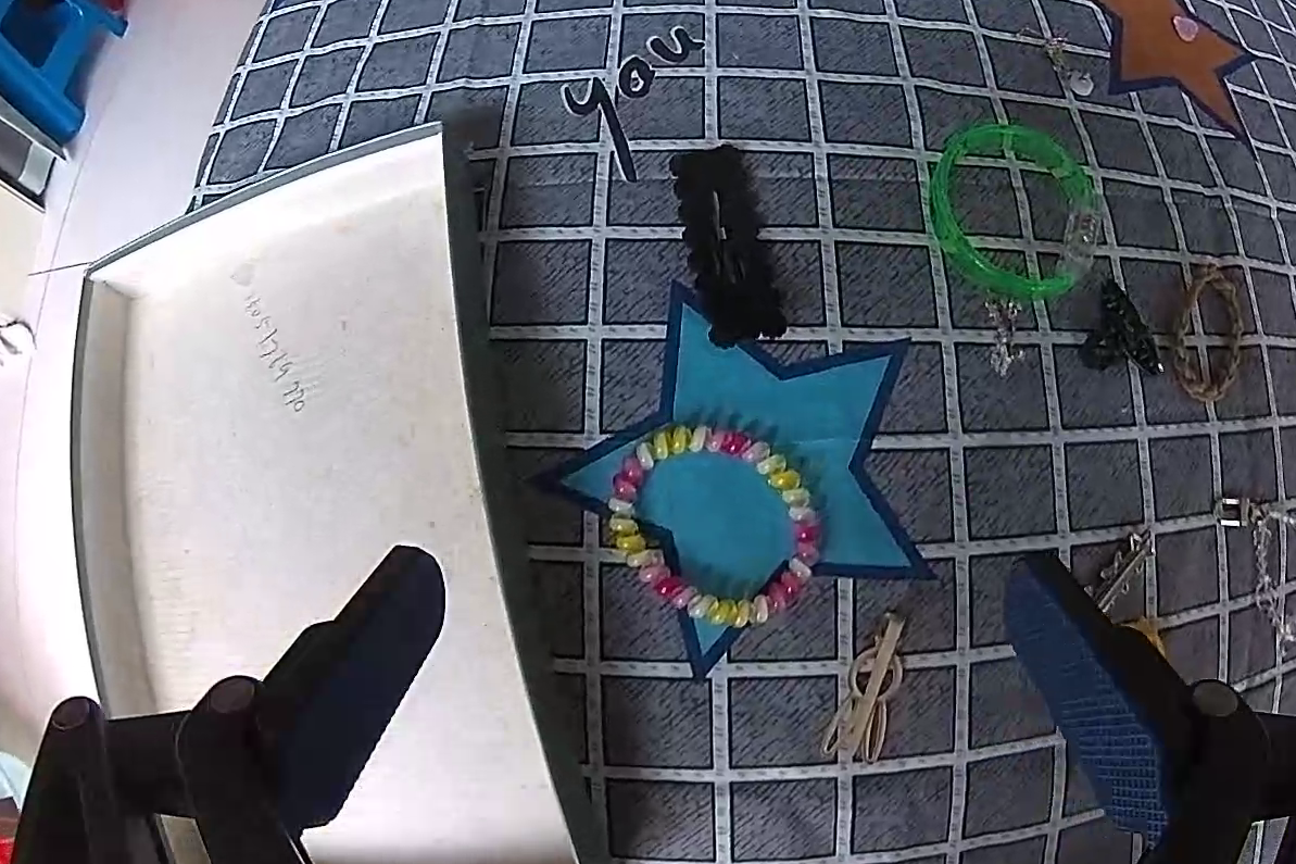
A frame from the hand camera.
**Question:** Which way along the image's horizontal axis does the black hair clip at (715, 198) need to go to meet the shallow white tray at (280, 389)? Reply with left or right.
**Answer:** left

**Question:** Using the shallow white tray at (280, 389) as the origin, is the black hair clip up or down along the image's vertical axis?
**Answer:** up

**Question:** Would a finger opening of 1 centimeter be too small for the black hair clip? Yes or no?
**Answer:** yes

